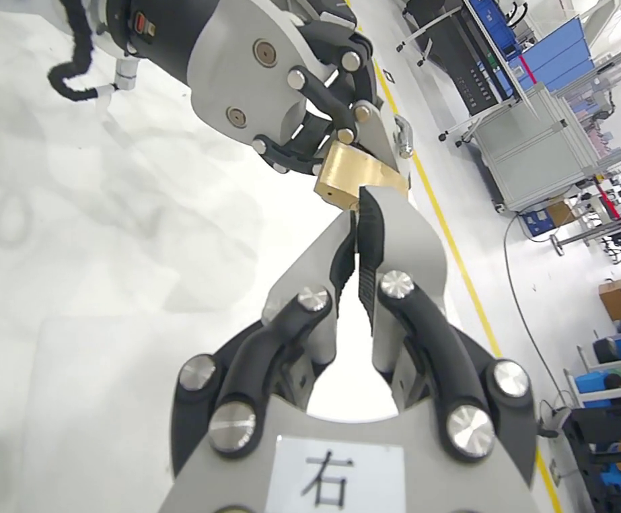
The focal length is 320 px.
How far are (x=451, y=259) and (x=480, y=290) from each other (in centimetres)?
30.7

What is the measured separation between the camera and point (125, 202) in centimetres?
24.5

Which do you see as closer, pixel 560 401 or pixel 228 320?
pixel 228 320

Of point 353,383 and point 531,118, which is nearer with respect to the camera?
point 353,383

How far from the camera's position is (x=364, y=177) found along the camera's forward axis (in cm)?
15.0

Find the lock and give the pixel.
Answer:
[356,178]

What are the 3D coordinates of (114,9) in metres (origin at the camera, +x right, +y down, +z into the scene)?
(-0.085, -0.104, 0.123)

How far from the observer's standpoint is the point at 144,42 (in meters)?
0.131

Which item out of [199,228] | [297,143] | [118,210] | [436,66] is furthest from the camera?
[436,66]

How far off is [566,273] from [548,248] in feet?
1.275

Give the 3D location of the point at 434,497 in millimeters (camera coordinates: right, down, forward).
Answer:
(20, 39, 53)

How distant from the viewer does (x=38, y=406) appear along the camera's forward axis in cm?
18.7

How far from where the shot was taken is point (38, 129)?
22.4 centimetres

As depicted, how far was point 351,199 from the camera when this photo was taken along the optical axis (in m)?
0.149

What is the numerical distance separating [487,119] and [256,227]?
3.121 metres

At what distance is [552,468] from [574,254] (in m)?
3.147

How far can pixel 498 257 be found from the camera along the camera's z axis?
7.728 feet

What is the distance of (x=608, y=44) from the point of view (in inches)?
198.60
